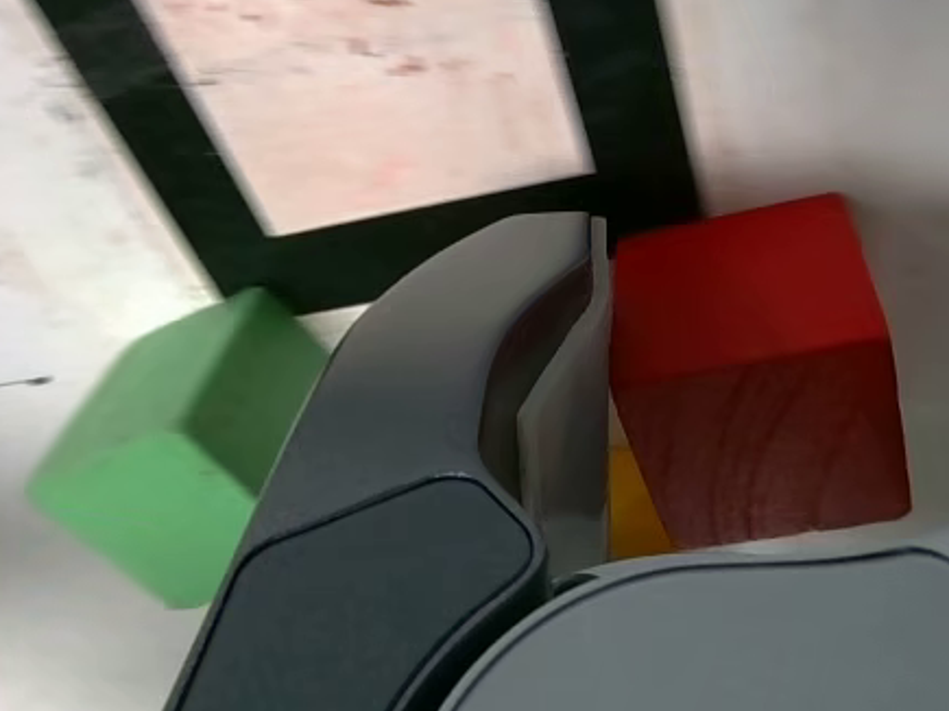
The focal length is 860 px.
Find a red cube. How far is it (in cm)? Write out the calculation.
Location: (758, 371)
Opposite edges: (614, 398), (891, 351)
Span in pixels = √((891 - 614)² + (398 - 351)²) = 281 px
Actual span ≈ 3.9 cm
Depth = focal length · actual span / span in pixels = 860 · 3.9 / 281 = 11.9 cm
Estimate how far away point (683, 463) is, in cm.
13.1
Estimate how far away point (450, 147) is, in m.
0.142
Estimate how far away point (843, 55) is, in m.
0.128
